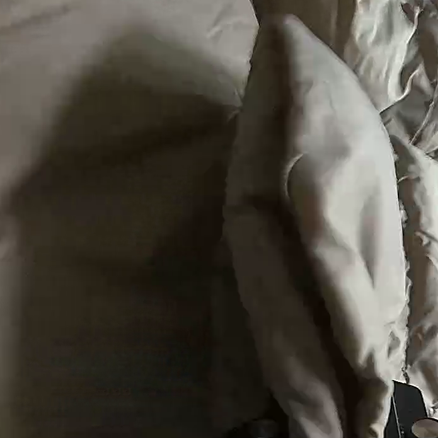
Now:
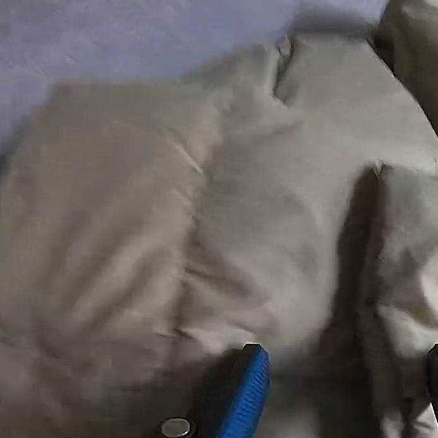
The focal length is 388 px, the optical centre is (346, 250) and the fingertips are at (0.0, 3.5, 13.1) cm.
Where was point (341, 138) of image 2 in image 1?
[119, 30]
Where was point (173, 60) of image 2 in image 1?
out of view
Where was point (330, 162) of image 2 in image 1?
[87, 65]
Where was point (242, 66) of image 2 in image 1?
out of view
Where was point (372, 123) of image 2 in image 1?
[175, 16]
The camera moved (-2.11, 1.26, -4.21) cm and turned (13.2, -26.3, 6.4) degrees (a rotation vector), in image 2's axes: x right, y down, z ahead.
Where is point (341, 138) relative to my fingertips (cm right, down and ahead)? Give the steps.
Same point in image 1: (119, 30)
Lens distortion: too large to triangulate
Depth by eye ≈ 16.3 cm
Right of the camera ≈ -0.2 cm
Down from the camera ≈ -4.9 cm
From the fingertips = (right, down, depth) − fingertips = (-0.2, -4.9, 16.3) − (0.0, 3.5, 13.1) = (-0.2, -8.4, 3.2) cm
Between the fingers? no
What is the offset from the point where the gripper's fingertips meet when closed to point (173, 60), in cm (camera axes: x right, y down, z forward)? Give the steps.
Same point in image 1: out of view, so can't triangulate
Depth by eye ≈ 20.1 cm
Right of the camera ≈ -10.6 cm
Down from the camera ≈ -11.7 cm
From the fingertips = (right, down, depth) − fingertips = (-10.6, -11.7, 20.1) − (0.0, 3.5, 13.1) = (-10.6, -15.2, 7.0) cm
Between the fingers? no
